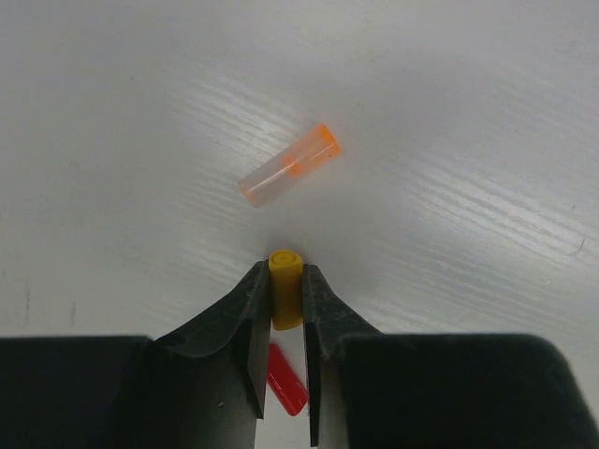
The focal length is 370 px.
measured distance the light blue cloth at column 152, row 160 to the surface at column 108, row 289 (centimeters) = No light blue cloth in this image.
yellow pen cap pixel = column 285, row 297
red cap position in the image = column 285, row 379
the surface at column 189, row 223 z-depth (centimeters) = 14.9
the surface at column 218, row 428 depth estimate (centimeters) = 6.4
